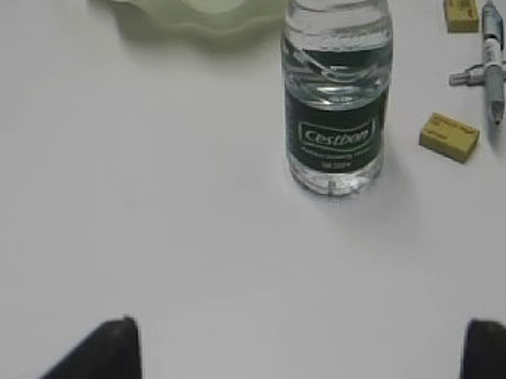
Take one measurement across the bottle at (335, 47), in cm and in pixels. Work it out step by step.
True size ≈ 5.5 cm
Endpoints: (282, 47), (392, 47)
Apparent size = 392 − 282 = 110 px
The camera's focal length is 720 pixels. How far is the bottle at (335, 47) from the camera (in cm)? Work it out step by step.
Depth = focal length × true size ÷ apparent size = 720 × 5.5 ÷ 110 = 36.0 cm
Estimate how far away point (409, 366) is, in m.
0.37
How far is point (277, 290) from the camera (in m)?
0.40
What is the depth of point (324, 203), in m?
0.43
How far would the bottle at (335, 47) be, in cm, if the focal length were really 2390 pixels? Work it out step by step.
Depth = focal length × true size ÷ apparent size = 2390 × 5.5 ÷ 110 = 119.5 cm
